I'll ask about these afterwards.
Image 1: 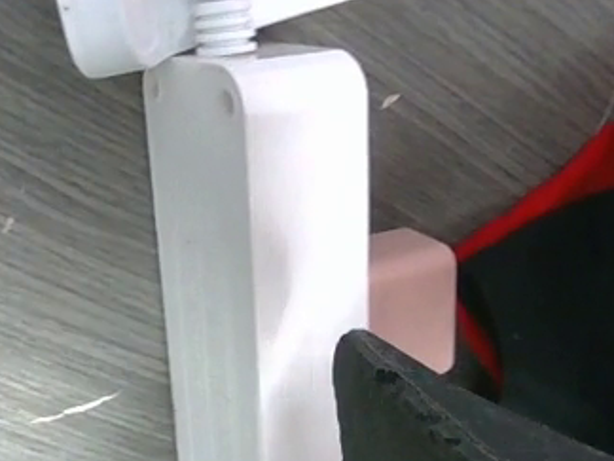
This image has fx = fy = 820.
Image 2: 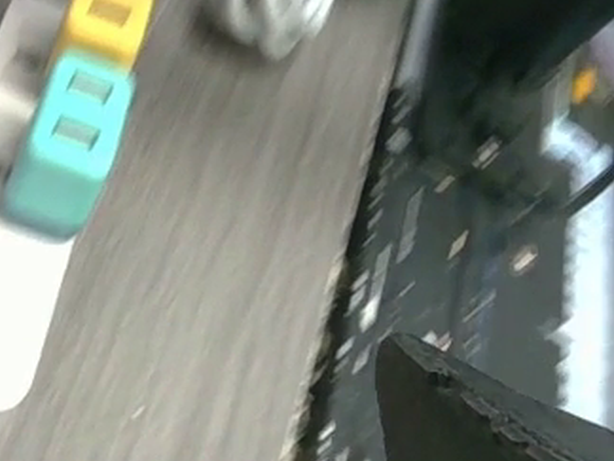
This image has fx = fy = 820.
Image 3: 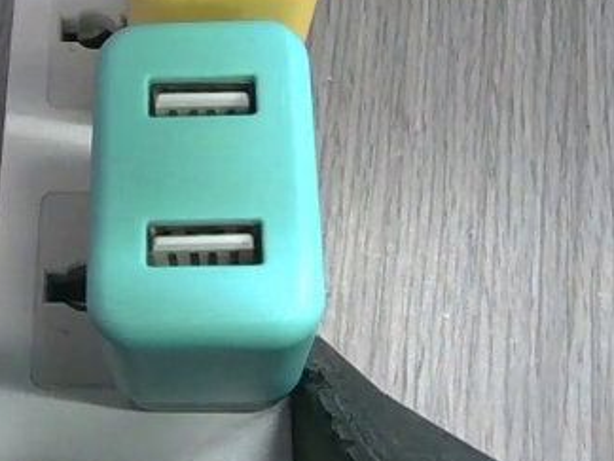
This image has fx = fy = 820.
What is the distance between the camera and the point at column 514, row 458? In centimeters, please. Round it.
Close to 16 centimetres.
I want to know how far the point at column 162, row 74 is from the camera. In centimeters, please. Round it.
Close to 9 centimetres.
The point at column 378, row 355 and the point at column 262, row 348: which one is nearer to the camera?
It's the point at column 262, row 348.
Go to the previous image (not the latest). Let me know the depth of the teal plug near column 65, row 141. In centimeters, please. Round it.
Estimated at 22 centimetres.
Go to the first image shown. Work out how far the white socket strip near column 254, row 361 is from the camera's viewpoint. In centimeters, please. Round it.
18 centimetres, roughly.
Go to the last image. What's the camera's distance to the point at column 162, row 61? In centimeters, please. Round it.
Approximately 9 centimetres.
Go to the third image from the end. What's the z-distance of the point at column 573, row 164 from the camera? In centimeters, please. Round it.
The point at column 573, row 164 sits about 28 centimetres away.
